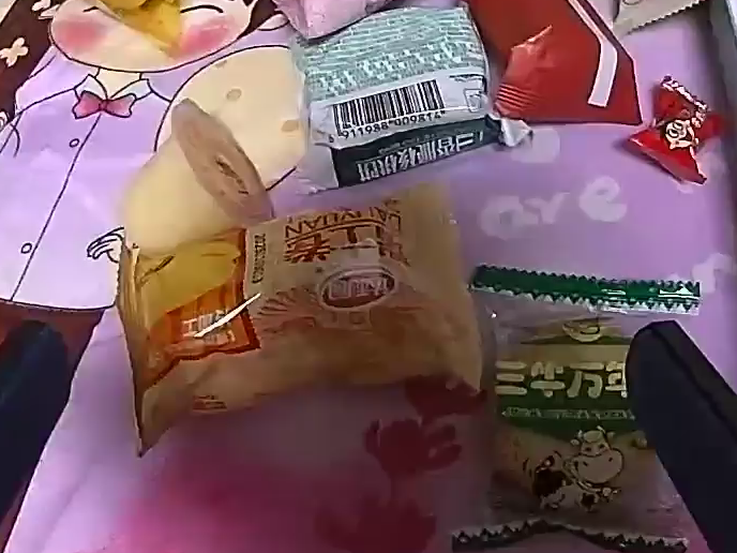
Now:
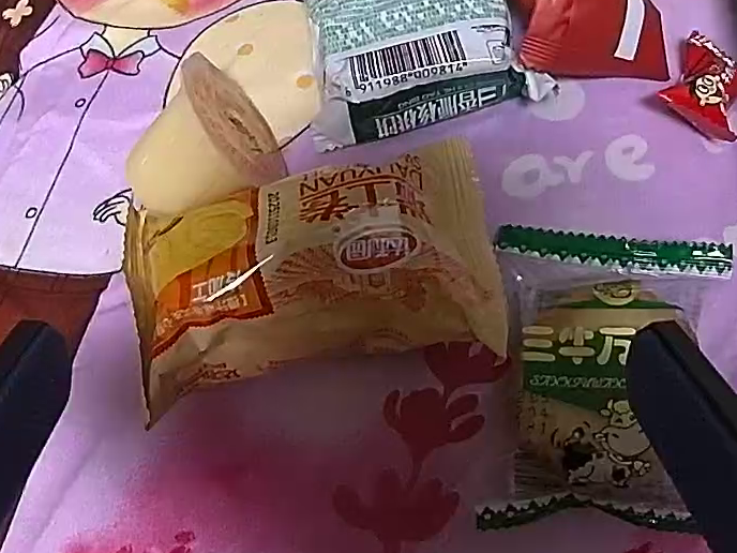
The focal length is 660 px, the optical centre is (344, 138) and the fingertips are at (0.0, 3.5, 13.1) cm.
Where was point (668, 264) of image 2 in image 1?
[637, 301]
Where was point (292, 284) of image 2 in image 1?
[277, 321]
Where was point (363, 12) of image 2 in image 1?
[346, 60]
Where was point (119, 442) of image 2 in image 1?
[111, 468]
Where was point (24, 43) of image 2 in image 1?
[19, 82]
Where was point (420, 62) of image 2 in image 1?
[400, 110]
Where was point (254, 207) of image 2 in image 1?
[241, 248]
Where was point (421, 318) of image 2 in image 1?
[400, 354]
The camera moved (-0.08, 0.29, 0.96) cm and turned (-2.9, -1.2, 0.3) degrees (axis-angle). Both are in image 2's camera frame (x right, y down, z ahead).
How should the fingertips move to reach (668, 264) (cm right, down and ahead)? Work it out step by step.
In image 1: (637, 301)
Lens distortion: too large to triangulate
Estimated depth ≈ 16.1 cm
Right of the camera ≈ 8.8 cm
Down from the camera ≈ 3.4 cm
From the fingertips = (right, down, depth) − fingertips = (8.8, 3.4, 16.1) − (0.0, 3.5, 13.1) = (8.8, -0.1, 3.0) cm
If I closed now, would that point be between the fingertips? no
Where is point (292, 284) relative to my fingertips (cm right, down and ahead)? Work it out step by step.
In image 1: (277, 321)
Lens distortion: small
Without the rotation = (277, 321) rotated by (2.9, 1.2, -0.3) degrees = (293, 285)
Shift in x = 293 − 292 = 1 px, too small to triangulate
Estimated depth ≈ 14.4 cm
Right of the camera = (x − centre x) × depth / focal length = (292 − 344) × 14.4 / 660 = -1.1 cm
Down from the camera = (y − centre y) × depth / focal length = (284 − 138) × 14.4 / 660 = 3.2 cm
From the fingertips = (right, down, depth) − fingertips = (-1.1, 3.2, 14.4) − (0.0, 3.5, 13.1) = (-1.1, -0.3, 1.3) cm
If I closed now, would that point be between the fingertips? maybe
